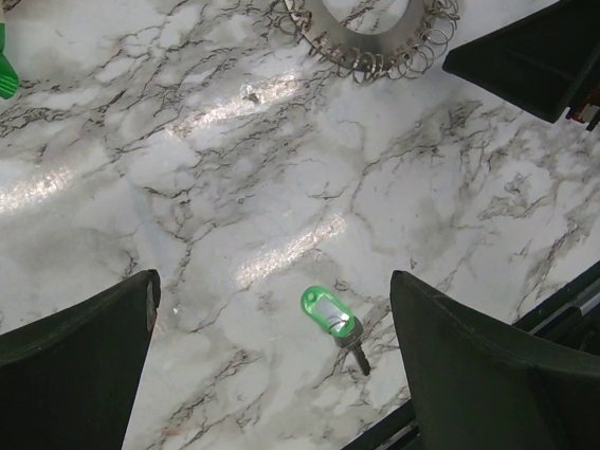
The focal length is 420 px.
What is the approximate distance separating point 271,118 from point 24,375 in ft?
0.778

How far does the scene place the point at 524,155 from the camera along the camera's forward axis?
39.0 cm

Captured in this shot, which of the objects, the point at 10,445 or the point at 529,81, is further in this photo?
the point at 529,81

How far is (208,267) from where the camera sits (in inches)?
10.84

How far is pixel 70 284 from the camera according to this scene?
0.793ft

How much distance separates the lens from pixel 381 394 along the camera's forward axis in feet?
1.121

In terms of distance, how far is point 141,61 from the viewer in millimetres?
249

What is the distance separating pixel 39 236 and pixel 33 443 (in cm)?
18.9

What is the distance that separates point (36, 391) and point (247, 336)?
8.58 inches

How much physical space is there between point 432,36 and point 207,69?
0.188 meters

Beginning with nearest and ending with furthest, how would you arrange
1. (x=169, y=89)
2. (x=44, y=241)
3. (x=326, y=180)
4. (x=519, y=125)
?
(x=44, y=241) < (x=169, y=89) < (x=326, y=180) < (x=519, y=125)

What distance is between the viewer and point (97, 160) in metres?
0.243

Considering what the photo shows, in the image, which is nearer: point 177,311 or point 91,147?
point 91,147

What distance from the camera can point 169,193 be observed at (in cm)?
26.2

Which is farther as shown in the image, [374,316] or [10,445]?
[374,316]

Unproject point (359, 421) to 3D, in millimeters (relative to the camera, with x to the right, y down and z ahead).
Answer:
(48, 160, 334)

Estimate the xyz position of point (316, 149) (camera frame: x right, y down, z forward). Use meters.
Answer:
(0.012, -0.054, 0.302)

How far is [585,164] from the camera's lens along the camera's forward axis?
1.402 ft

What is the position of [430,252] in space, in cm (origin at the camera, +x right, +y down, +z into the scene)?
(11.0, 2.3, 35.1)

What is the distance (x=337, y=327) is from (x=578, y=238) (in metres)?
0.292

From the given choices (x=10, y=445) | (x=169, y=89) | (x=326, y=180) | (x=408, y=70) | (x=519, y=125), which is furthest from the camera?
(x=519, y=125)

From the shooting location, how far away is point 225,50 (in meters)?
0.270

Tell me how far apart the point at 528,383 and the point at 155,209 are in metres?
0.235
